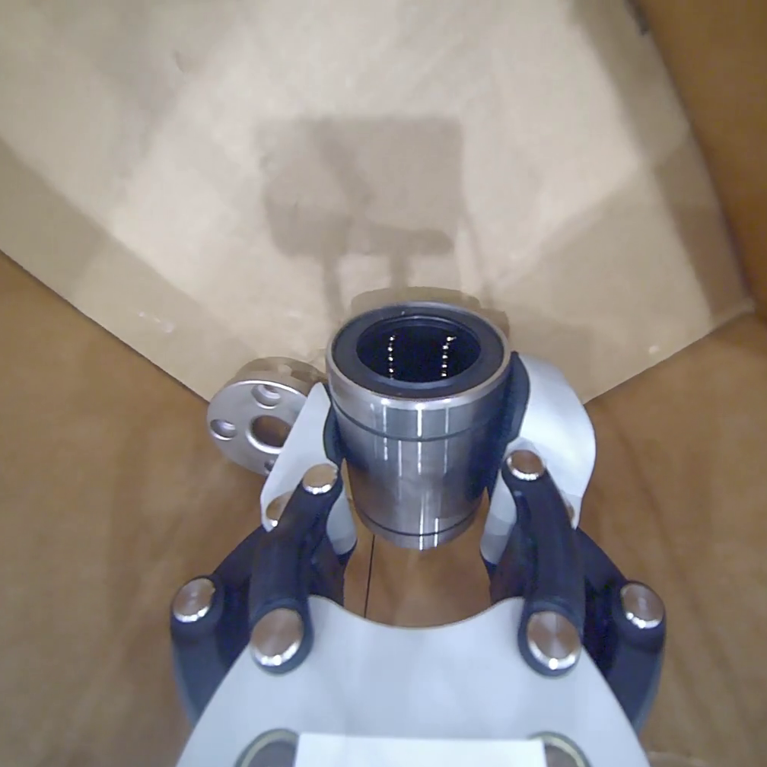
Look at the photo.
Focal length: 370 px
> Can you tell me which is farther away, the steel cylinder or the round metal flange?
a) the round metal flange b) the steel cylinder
a
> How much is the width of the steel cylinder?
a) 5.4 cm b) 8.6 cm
a
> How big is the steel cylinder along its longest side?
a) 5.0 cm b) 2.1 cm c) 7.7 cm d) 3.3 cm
c
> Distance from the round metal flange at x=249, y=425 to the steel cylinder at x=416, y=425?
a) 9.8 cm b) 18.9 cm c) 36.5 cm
a
